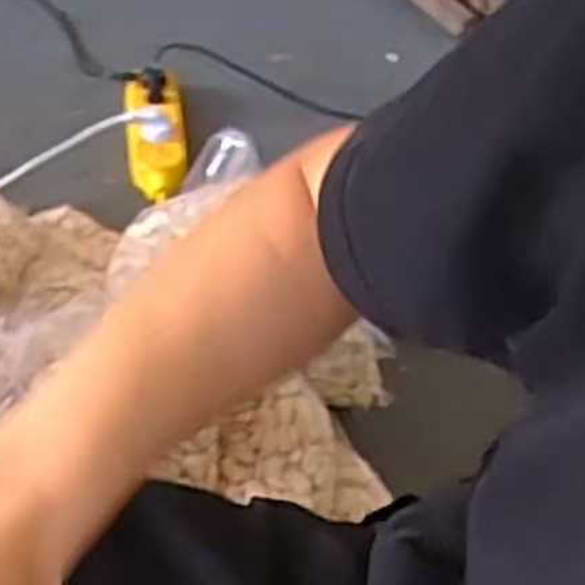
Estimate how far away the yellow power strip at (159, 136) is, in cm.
108.8
